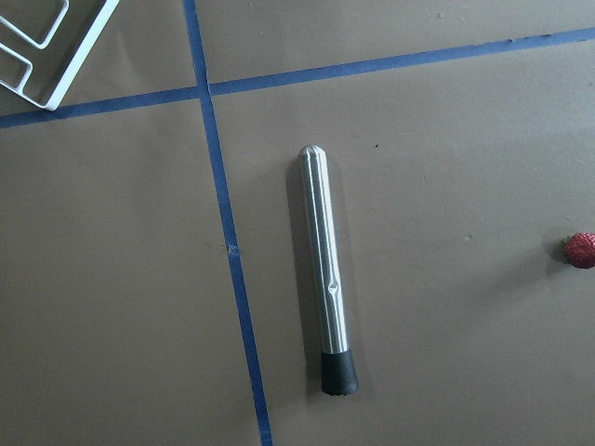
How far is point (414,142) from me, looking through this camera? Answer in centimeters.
Roughly 37.1 centimeters.
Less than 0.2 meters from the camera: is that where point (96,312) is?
No.
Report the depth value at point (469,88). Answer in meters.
Roughly 0.370 meters.
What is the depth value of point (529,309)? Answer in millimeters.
Its depth is about 387 millimeters.
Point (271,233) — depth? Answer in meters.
The camera is 0.368 meters from point (271,233).
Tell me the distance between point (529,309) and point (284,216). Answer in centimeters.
Close to 23.5 centimeters.
